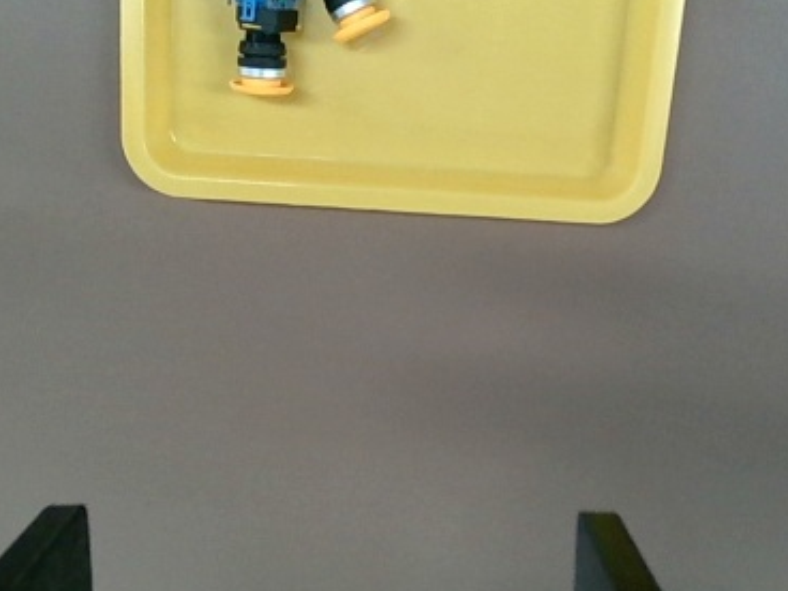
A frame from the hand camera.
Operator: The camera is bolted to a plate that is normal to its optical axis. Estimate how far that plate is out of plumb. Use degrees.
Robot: 72
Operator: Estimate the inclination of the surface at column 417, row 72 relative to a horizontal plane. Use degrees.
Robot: 0
